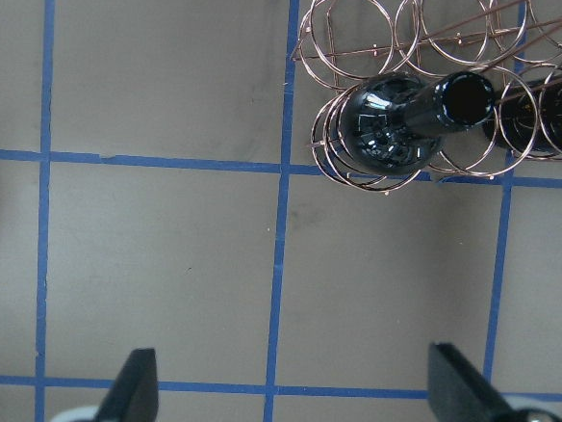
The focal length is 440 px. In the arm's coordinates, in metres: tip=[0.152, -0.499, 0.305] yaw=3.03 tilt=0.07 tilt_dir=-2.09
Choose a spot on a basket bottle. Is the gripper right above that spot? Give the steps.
Basket bottle: pixel (408, 128)
Spot straight below the gripper: (261, 237)
Gap right in the image ≈ 0.082 m
Gap up in the image ≈ 0.091 m
Image right, in the arm's axes = (cos(yaw), sin(yaw)) = (cos(3.03), sin(3.03)) = (-0.994, 0.111)
Image up, in the arm's axes = (-sin(yaw), cos(yaw)) = (-0.111, -0.994)
Move = gap right × image right + gap up × image up = 0.082 × (-0.994, 0.111) + 0.091 × (-0.111, -0.994) = (-0.092, -0.081) m
New position = tip + move = (0.152, -0.499) + (-0.092, -0.081) = (0.060, -0.580) m
Length of the move = √((-0.092)² + (-0.081)²) = 0.123 m
Lined up (within 0.02 m)? 0.123 ≥ 0.02, so no
